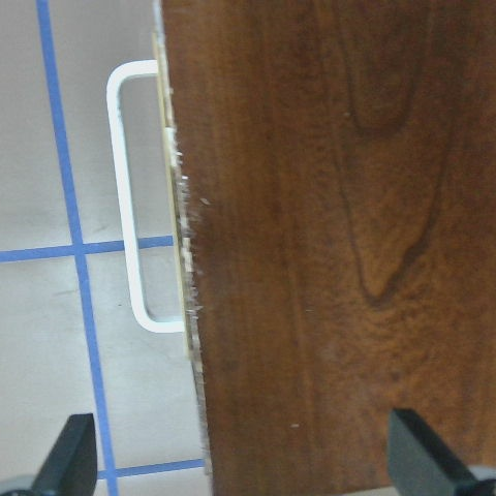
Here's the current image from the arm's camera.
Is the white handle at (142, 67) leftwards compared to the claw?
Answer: yes
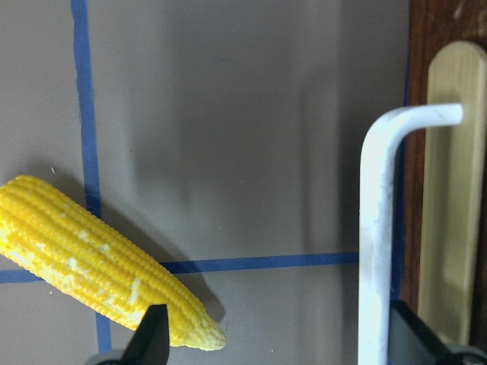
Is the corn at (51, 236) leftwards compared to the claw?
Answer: yes
